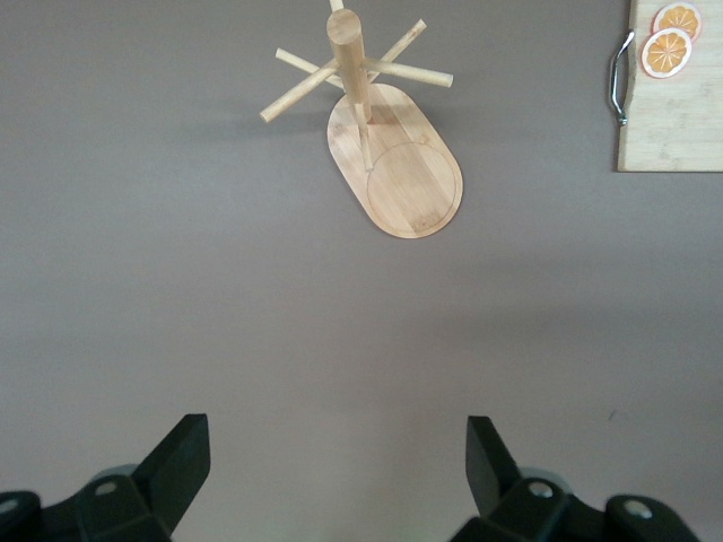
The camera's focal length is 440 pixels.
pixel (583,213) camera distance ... 60 centimetres
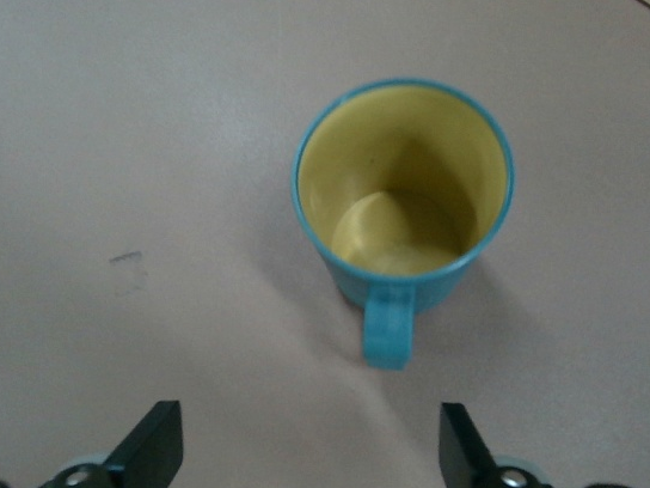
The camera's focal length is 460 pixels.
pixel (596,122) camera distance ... 27 centimetres
